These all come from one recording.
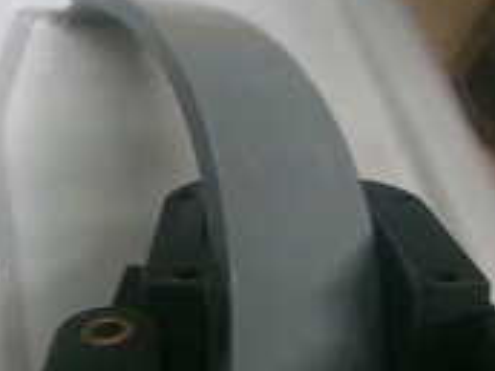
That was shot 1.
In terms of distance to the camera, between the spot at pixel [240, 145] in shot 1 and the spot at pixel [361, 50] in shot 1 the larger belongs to the spot at pixel [361, 50] in shot 1.
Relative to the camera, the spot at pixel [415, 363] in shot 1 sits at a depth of 7.5 cm.
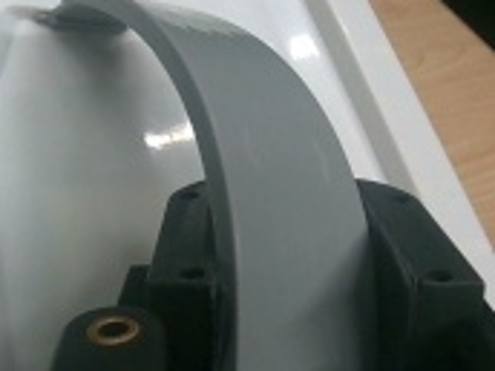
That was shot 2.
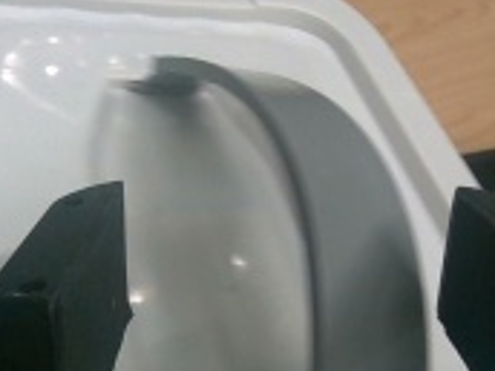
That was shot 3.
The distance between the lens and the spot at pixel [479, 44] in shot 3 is 48.9 cm.
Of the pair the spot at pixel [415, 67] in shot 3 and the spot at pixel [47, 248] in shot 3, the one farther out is the spot at pixel [415, 67] in shot 3.
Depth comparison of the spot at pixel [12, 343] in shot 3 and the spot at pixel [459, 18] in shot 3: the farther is the spot at pixel [459, 18] in shot 3.
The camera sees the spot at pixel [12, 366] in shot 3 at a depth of 7.2 cm.
